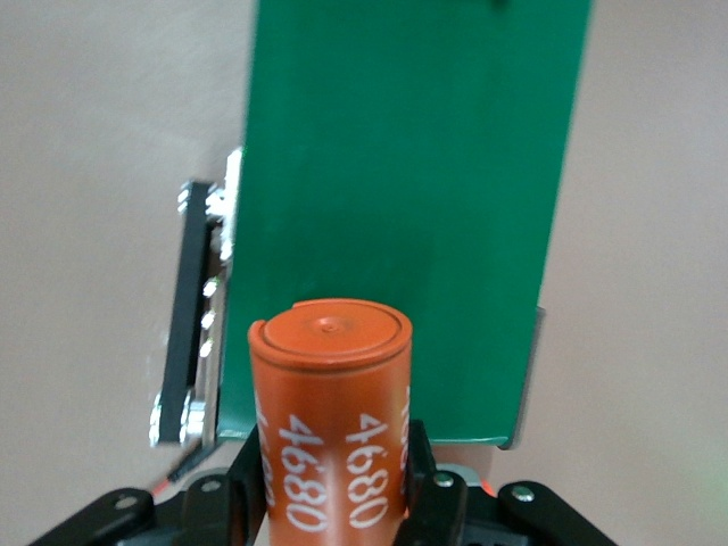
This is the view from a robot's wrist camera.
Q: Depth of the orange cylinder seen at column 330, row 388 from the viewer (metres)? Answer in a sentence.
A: The camera is separated from the orange cylinder seen at column 330, row 388 by 0.105 metres.
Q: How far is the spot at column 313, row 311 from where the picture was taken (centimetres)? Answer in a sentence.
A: The distance between the lens and the spot at column 313, row 311 is 13.4 centimetres.
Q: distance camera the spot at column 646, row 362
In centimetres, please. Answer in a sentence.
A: The camera is separated from the spot at column 646, row 362 by 32.6 centimetres.
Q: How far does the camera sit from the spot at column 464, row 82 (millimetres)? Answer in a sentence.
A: The distance between the lens and the spot at column 464, row 82 is 195 millimetres.
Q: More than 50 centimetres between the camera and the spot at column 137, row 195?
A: No.
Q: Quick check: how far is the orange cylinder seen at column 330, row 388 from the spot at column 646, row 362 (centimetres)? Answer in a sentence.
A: From the orange cylinder seen at column 330, row 388 to the spot at column 646, row 362 it is 31.2 centimetres.
